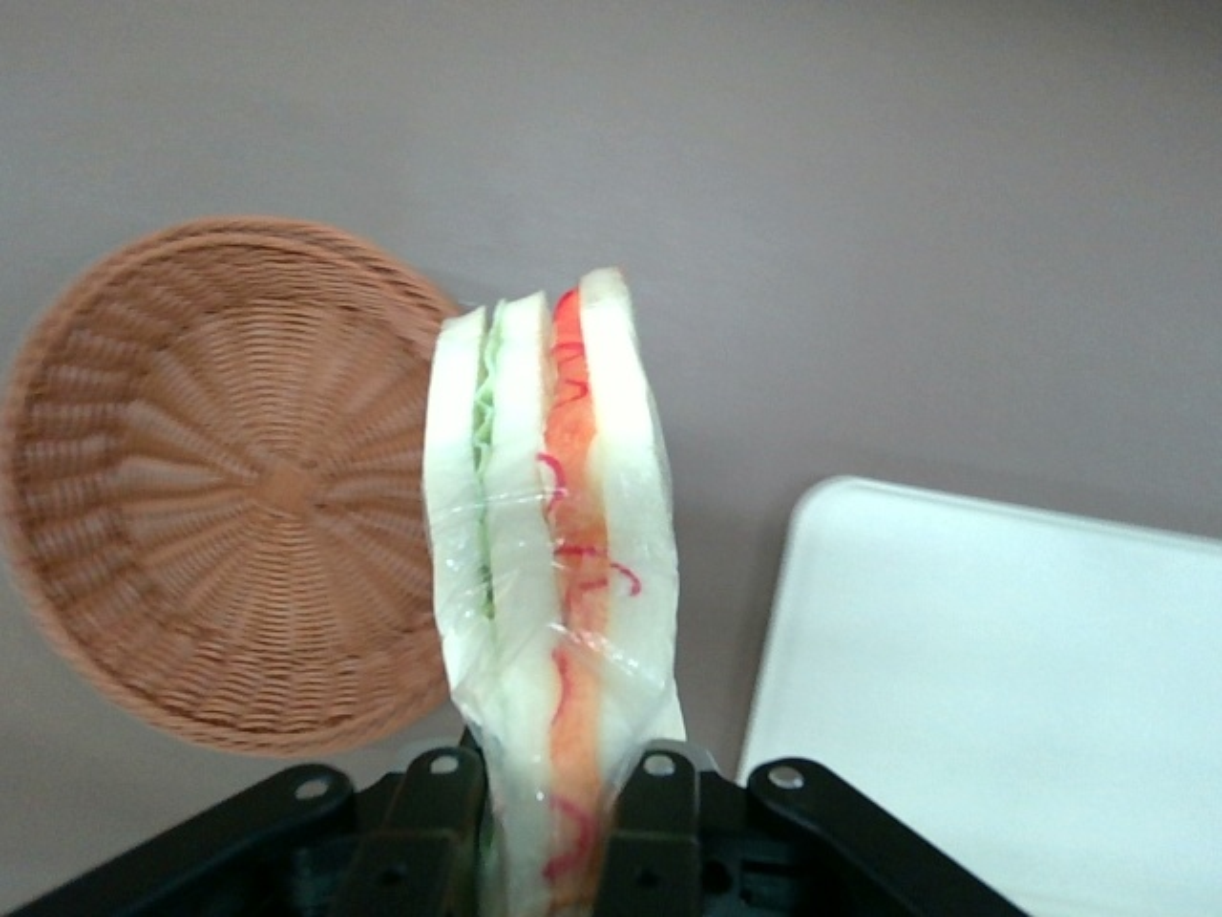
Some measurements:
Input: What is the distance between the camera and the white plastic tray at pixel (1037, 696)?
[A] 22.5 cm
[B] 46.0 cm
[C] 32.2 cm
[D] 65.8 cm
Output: [B] 46.0 cm
